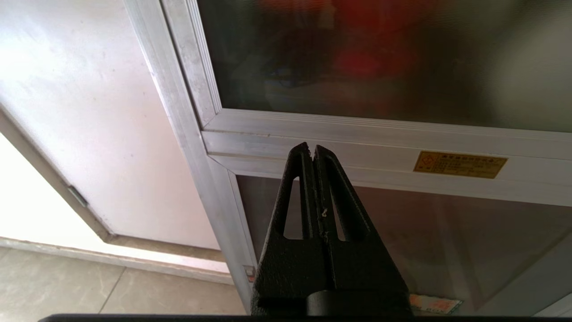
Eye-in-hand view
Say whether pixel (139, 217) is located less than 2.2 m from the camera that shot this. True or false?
true
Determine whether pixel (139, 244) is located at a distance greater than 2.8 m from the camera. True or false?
false
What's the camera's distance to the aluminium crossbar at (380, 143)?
Roughly 0.330 m from the viewpoint.
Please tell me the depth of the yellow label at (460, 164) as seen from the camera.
Roughly 0.329 m from the viewpoint.
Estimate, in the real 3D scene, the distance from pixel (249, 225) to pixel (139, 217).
Approximately 0.680 m.
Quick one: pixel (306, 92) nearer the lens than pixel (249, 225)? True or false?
true
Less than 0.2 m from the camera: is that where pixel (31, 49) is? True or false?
false
